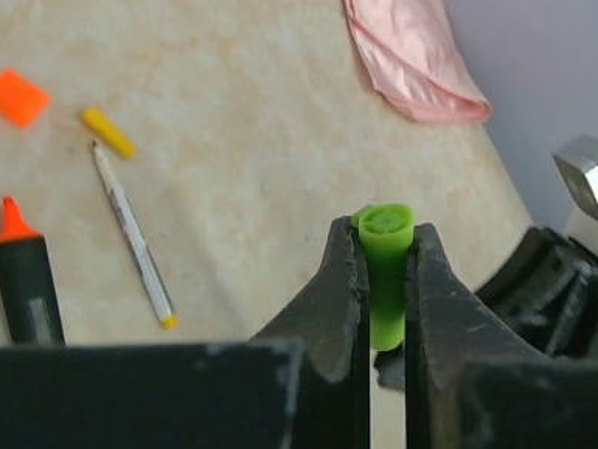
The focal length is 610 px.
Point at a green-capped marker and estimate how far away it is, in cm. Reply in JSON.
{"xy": [384, 224], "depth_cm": 12.7}
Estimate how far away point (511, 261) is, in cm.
35.5
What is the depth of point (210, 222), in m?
0.45
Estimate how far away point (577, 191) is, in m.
0.34
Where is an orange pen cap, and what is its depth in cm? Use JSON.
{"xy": [14, 229], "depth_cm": 33.6}
